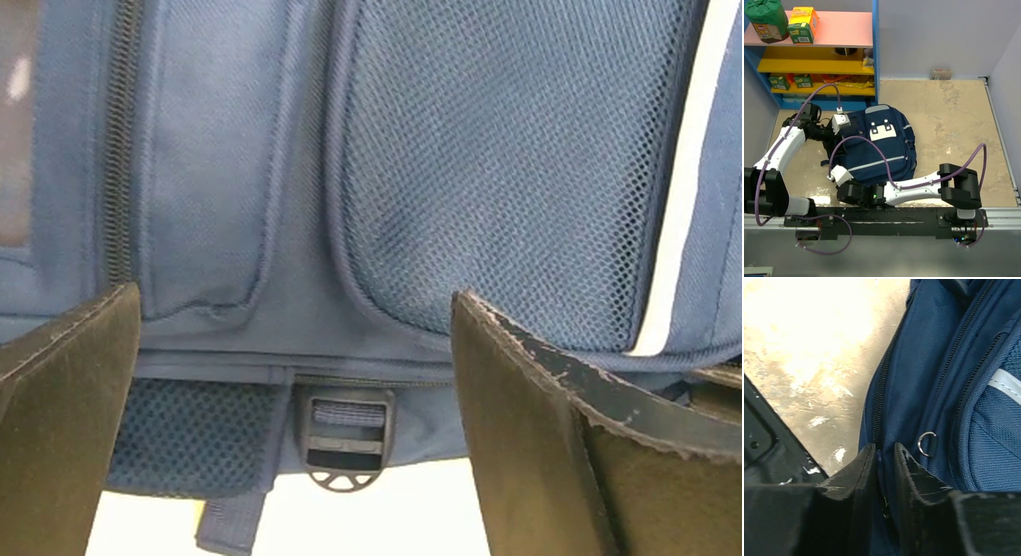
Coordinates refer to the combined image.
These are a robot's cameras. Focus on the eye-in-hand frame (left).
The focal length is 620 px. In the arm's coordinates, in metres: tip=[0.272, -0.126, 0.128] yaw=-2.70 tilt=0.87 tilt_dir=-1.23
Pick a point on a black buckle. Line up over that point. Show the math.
Black buckle: at (345, 436)
Going straight down, the gripper lands at: (285, 291)
Error right in the image ≈ 0.020 m
Error up in the image ≈ -0.051 m
Image right, in the arm's axes = (cos(yaw), sin(yaw)) = (cos(-2.70), sin(-2.70)) = (-0.904, -0.427)
Image up, in the arm's axes = (-sin(yaw), cos(yaw)) = (0.427, -0.904)
Move = error right * image right + error up * image up = 0.020 * (-0.904, -0.427) + (-0.051) * (0.427, -0.904) = (-0.040, 0.038) m
Target = tip + move = (0.272, -0.126) + (-0.040, 0.038) = (0.232, -0.088) m
Distance to move = sqrt((-0.040)^2 + 0.038^2) = 0.055 m
Lined up already (within 0.02 m)? 0.055 >= 0.02, so no
